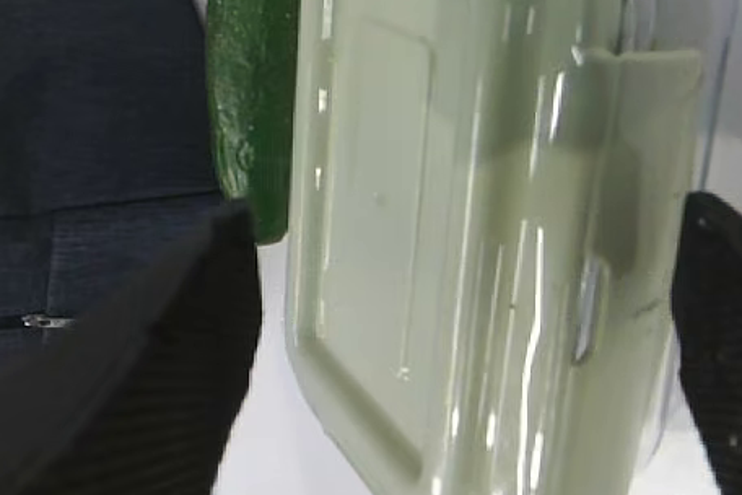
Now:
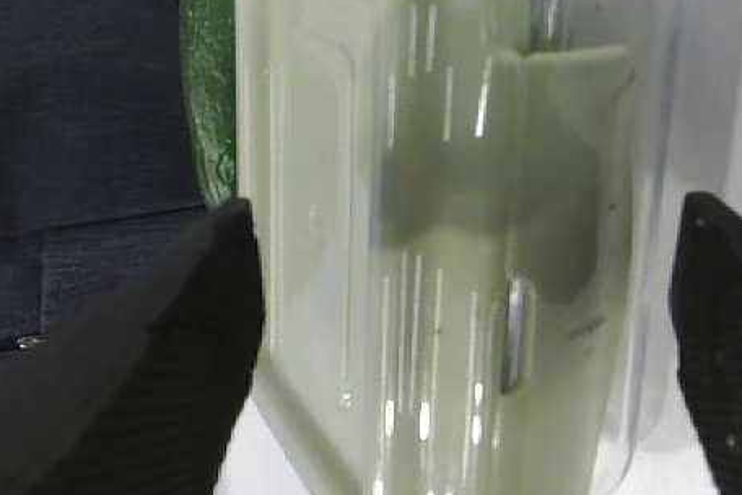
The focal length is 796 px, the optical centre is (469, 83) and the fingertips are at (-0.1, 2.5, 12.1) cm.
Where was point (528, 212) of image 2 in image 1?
[608, 196]
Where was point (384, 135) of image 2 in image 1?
[469, 124]
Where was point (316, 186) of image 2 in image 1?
[383, 167]
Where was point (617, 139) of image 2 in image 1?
[684, 135]
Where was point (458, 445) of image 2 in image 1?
[528, 415]
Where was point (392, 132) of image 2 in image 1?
[478, 121]
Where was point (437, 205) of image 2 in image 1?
[520, 188]
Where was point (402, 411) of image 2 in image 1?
[473, 382]
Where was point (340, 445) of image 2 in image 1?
[398, 417]
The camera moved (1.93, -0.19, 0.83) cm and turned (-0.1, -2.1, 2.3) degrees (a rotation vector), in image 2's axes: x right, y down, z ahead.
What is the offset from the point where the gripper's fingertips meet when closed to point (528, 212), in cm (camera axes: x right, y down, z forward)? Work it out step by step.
In image 1: (608, 196)
Lens distortion: small
Without the rotation = (608, 196) rotated by (0.1, 2.1, -2.3) degrees = (643, 189)
Parallax in x = 643 − 528 = 115 px
Pixels from centre = 643 − 469 = 174 px
Depth = (focal length × move right − pixels from centre × move ahead) / parallax = (796 × 1.93 − 174 × 0.83) / 115 = (1536.28 − 144.42) / 115 = 1391.86 / 115 = 12.1 cm
Right of the camera = (x − centre x) × depth / focal length = (528 − 469) × 12.1 / 796 = 0.9 cm
Down from the camera = (y − centre y) × depth / focal length = (212 − 83) × 12.1 / 796 = 2.0 cm
Offset = (right, down, depth) − fingertips = (0.9, 2.0, 12.1) − (-0.1, 2.5, 12.1) = (1.0, -0.5, 0.0) cm
Between the fingers? yes
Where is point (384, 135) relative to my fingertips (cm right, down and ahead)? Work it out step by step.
In image 1: (469, 124)
Lens distortion: small
Without the rotation = (469, 124) rotated by (0.1, 2.1, -2.3) degrees = (500, 122)
Parallax in x = 500 − 384 = 116 px
Pixels from centre = 500 − 469 = 31 px
Depth = (focal length × move right − pixels from centre × move ahead) / parallax = (796 × 1.93 − 31 × 0.83) / 116 = (1536.28 − 25.73) / 116 = 1510.55 / 116 = 13.0 cm
Right of the camera = (x − centre x) × depth / focal length = (384 − 469) × 13.0 / 796 = -1.4 cm
Down from the camera = (y − centre y) × depth / focal length = (135 − 83) × 13.0 / 796 = 0.8 cm
Offset = (right, down, depth) − fingertips = (-1.4, 0.8, 13.0) − (-0.1, 2.5, 12.1) = (-1.3, -1.7, 0.9) cm
Between the fingers? no
